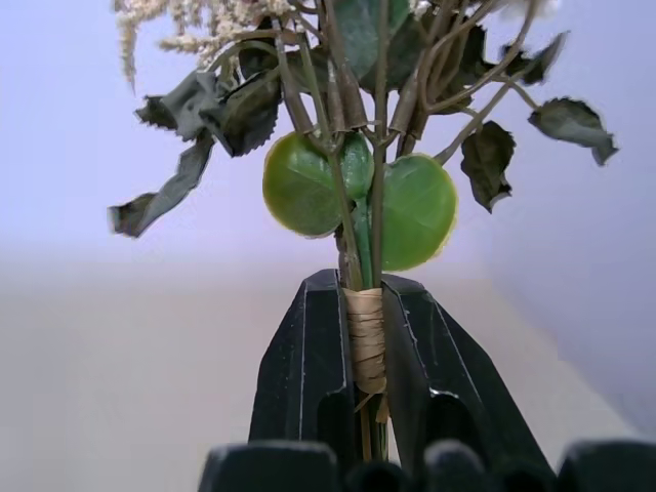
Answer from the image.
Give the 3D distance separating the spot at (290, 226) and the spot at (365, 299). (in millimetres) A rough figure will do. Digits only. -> 31
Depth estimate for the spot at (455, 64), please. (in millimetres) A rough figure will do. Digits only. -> 97
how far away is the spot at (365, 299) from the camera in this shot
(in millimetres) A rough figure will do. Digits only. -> 89
